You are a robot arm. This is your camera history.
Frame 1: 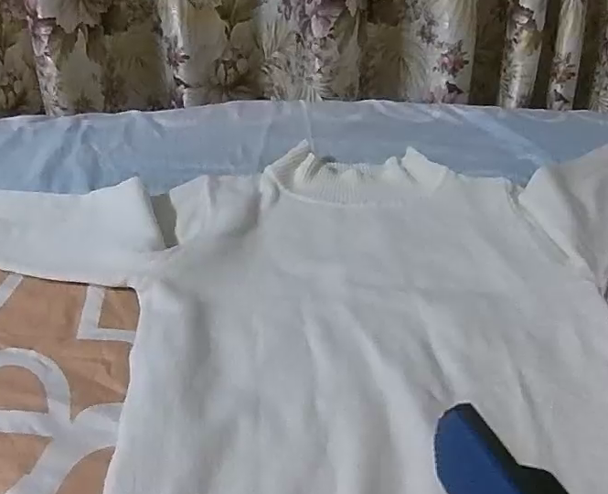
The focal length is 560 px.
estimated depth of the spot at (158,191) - 57.0 centimeters
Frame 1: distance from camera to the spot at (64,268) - 46.0 centimeters
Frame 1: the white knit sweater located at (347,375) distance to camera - 38.0 centimeters
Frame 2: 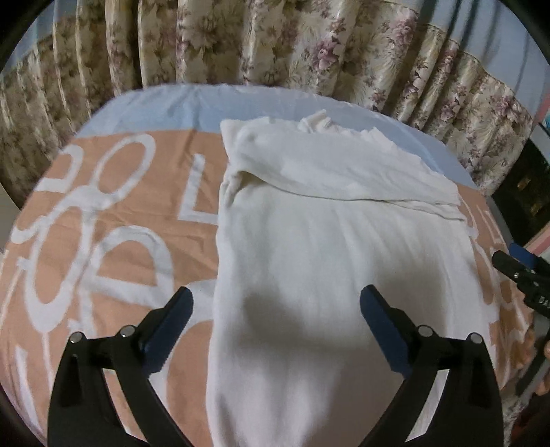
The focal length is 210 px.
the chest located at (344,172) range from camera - 28.0 centimeters
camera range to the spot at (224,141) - 27.1 centimeters
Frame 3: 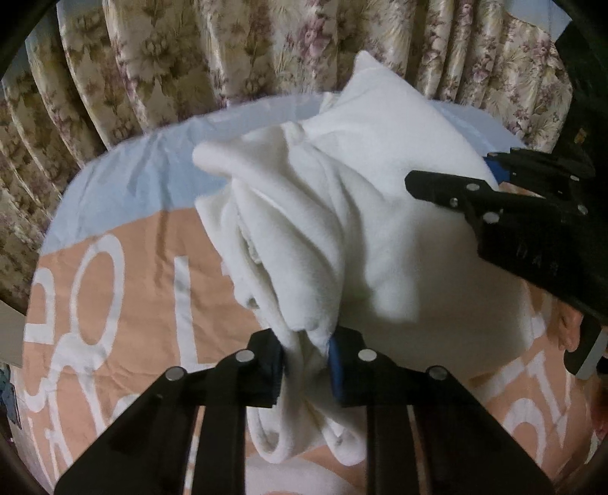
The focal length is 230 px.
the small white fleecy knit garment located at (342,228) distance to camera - 11.7 centimeters
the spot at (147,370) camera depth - 13.8 centimeters
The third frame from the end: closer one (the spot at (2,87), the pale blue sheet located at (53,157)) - the pale blue sheet located at (53,157)
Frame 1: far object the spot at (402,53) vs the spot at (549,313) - the spot at (402,53)
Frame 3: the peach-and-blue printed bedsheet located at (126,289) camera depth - 17.6 centimeters
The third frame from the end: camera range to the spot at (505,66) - 89.5 centimeters
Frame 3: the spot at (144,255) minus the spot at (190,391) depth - 13.4 centimeters
